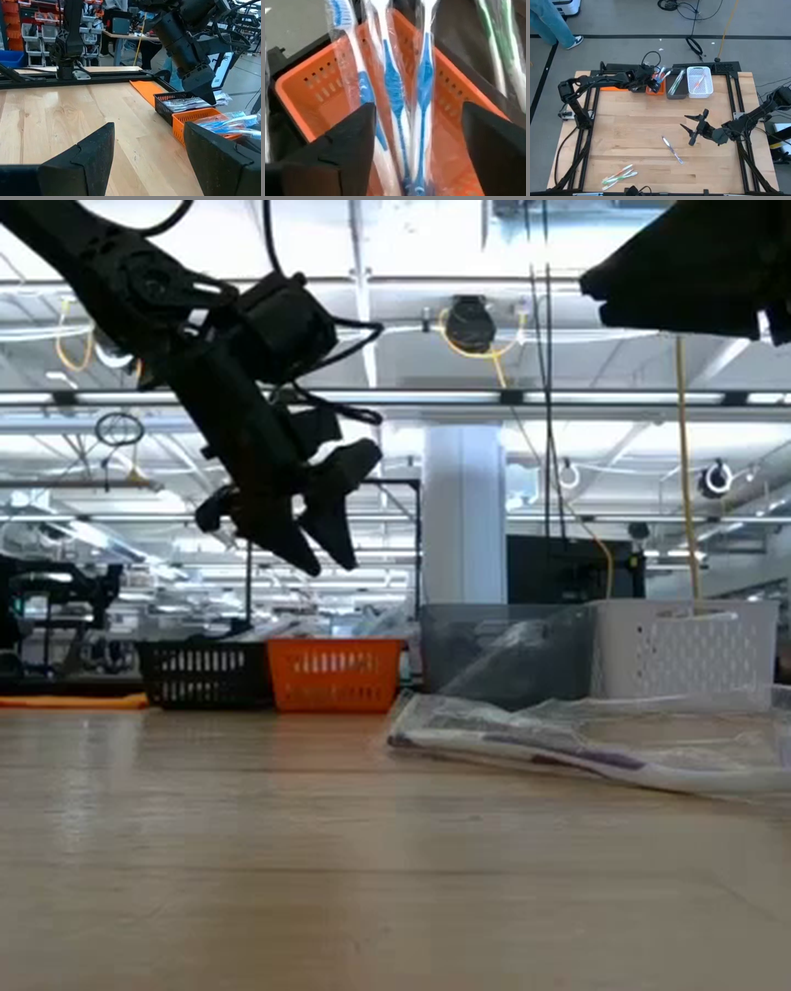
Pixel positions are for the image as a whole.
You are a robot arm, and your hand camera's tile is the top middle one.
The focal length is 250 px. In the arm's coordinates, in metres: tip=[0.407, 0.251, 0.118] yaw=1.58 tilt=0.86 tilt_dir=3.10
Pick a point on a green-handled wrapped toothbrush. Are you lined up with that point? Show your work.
Green-handled wrapped toothbrush: at (496, 26)
Where the gripper would land, going straight down: (402, 147)
Offset right in the image ≈ 0.085 m
Offset up in the image ≈ 0.104 m
Image right, in the arm's axes = (cos(yaw), sin(yaw)) = (cos(1.58), sin(1.58)) = (-0.009, 1.000)
Image up, in the arm's axes = (-sin(yaw), cos(yaw)) = (-1.000, -0.009)
Move = offset right × image right + offset up × image up = 0.085 × (-0.009, 1.000) + 0.104 × (-1.000, -0.009) = (-0.105, 0.084) m
Goal = tip + move = (0.407, 0.251) + (-0.105, 0.084) = (0.302, 0.335) m
Length of the move = √((-0.105)² + 0.084²) = 0.134 m
Lined up (within 0.02 m)? 0.134 ≥ 0.02, so no
